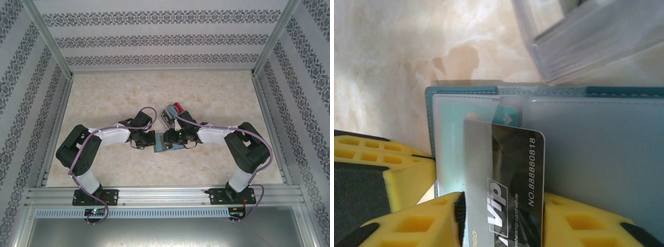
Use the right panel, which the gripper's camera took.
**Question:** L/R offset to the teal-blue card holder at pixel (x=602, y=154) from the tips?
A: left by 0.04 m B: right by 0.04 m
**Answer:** B: right by 0.04 m

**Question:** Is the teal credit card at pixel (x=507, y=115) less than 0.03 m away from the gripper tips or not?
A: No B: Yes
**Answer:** A: No

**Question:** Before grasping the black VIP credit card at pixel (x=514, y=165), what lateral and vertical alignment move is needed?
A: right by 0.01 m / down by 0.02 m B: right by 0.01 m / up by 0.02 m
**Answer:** B: right by 0.01 m / up by 0.02 m

